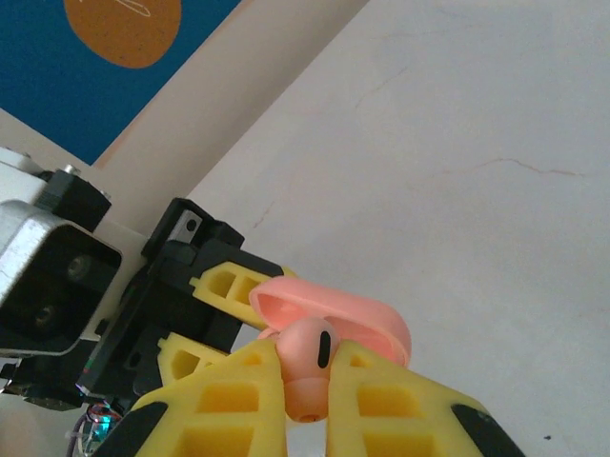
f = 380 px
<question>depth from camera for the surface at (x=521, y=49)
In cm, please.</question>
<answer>39.7 centimetres</answer>
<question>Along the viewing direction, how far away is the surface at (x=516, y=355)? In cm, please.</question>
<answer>26.1 centimetres</answer>
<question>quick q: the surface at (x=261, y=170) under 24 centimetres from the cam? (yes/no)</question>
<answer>no</answer>
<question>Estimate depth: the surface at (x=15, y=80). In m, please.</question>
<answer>0.509 metres</answer>
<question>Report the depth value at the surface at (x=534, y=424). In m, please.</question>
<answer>0.237 metres</answer>
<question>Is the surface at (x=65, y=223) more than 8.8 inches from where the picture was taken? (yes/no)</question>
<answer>no</answer>
